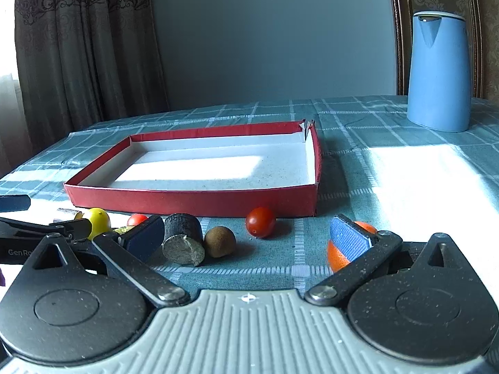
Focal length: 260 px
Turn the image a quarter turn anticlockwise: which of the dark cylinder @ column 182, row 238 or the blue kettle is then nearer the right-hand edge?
The dark cylinder
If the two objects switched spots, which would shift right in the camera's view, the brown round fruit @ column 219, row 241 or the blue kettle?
The brown round fruit
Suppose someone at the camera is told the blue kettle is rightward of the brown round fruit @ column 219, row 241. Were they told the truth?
Yes
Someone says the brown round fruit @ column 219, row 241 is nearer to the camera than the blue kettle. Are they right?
Yes
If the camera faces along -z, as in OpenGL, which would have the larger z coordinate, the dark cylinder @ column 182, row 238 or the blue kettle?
The dark cylinder
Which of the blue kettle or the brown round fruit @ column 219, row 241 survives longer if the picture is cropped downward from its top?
The brown round fruit
